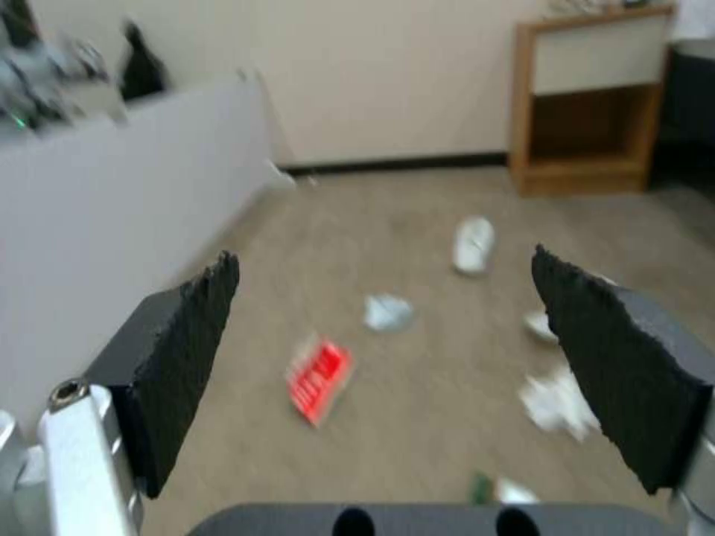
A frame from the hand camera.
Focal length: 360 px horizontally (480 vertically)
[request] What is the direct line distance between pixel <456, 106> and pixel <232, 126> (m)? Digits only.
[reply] 0.94
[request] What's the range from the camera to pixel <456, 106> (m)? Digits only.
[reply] 1.56
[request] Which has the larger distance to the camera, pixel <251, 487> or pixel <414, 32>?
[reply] pixel <414, 32>
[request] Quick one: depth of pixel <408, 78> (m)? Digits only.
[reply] 1.56
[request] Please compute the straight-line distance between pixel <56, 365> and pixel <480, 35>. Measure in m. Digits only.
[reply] 1.58
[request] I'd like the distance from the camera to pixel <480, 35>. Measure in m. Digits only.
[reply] 1.45
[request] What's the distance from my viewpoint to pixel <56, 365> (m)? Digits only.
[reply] 0.79
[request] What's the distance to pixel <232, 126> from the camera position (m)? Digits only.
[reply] 1.46
